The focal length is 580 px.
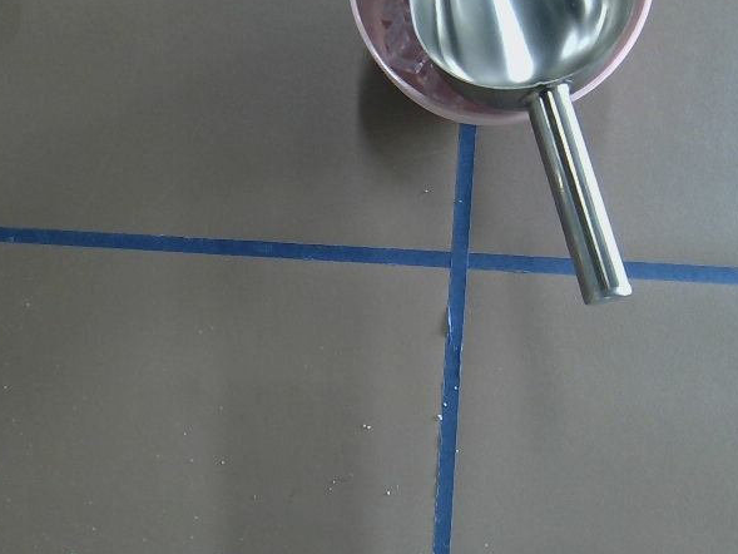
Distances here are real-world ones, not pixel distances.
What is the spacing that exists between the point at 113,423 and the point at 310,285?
153 mm

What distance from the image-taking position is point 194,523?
0.36 m

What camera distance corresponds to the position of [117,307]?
1.208 ft

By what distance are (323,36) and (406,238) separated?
0.14 meters

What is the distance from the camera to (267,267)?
0.36m

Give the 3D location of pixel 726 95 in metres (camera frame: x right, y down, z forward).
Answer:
(0.211, -0.107, 0.344)

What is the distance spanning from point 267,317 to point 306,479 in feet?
0.34

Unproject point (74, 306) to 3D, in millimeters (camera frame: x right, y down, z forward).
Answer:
(-189, 19, 370)

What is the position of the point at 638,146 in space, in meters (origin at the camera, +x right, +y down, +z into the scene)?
(0.161, -0.078, 0.347)

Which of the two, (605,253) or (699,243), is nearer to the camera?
(605,253)

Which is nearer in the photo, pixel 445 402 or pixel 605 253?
pixel 605 253

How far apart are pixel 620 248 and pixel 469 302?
0.311 feet

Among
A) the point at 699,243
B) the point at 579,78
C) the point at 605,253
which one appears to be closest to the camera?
the point at 605,253

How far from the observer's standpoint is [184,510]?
36.0cm

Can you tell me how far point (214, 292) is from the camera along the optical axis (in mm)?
364

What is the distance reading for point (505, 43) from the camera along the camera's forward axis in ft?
0.89

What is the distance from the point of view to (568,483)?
13.52 inches

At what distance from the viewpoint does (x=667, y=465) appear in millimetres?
340

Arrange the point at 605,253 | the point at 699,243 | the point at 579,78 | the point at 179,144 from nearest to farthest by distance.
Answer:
1. the point at 605,253
2. the point at 579,78
3. the point at 699,243
4. the point at 179,144

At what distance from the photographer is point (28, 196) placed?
375 millimetres

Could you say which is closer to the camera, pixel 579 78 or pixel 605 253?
pixel 605 253

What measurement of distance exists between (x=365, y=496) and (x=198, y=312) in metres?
0.15

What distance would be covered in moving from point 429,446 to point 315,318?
4.10 inches
